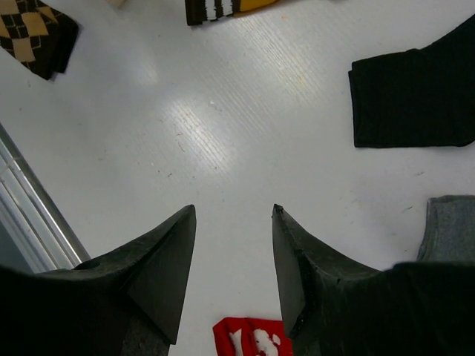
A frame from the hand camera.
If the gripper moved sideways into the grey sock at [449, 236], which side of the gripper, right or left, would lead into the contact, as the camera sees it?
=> right
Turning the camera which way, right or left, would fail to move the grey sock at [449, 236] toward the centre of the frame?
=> left
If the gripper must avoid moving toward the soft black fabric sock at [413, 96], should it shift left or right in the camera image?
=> left
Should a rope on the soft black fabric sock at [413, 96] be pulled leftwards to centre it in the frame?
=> yes
